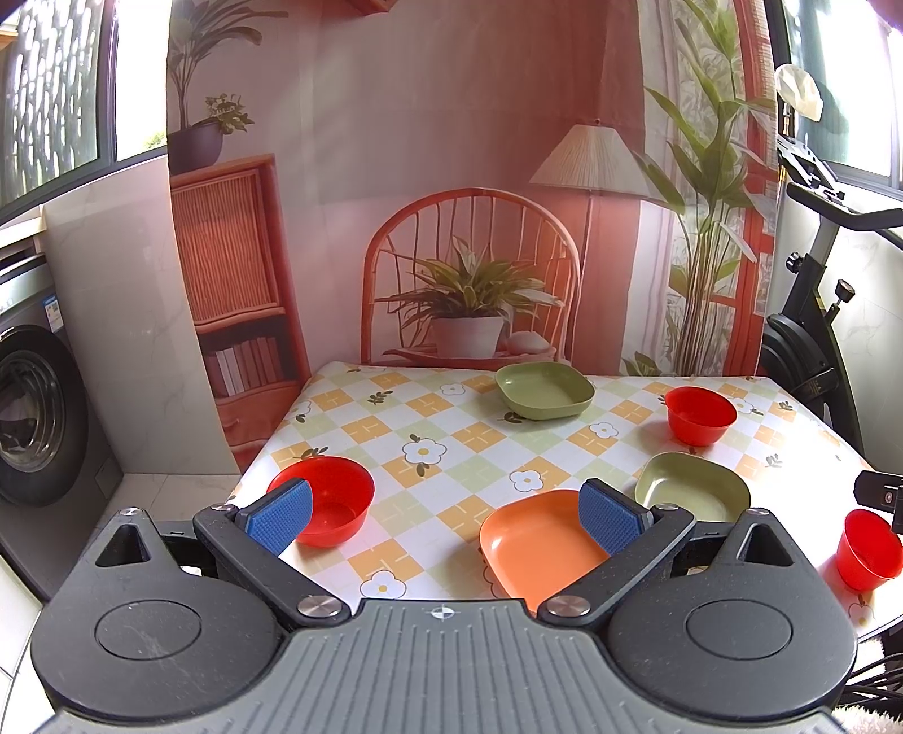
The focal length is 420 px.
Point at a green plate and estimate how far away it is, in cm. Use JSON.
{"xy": [540, 390], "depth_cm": 69.4}
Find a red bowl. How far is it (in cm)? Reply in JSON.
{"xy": [340, 483], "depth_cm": 46.1}
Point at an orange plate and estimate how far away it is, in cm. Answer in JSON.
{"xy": [537, 549], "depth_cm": 40.4}
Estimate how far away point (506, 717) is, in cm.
3.8
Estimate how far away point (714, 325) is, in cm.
81.2
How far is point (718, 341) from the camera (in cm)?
82.8
